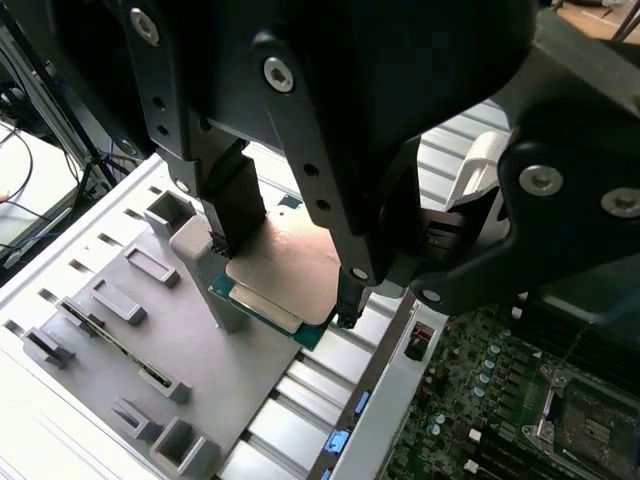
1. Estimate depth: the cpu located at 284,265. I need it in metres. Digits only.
0.146
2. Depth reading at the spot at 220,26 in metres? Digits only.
0.066
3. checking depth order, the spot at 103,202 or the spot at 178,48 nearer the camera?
spot at 178,48
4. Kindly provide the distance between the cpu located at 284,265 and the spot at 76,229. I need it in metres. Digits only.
0.397
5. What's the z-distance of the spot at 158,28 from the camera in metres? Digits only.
0.065
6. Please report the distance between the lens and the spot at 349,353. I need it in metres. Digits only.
0.366
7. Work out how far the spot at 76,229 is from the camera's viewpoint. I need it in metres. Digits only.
0.443
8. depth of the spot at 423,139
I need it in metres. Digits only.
0.521
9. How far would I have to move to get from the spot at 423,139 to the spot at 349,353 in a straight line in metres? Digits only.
0.303
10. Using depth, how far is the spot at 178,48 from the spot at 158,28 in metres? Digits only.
0.004
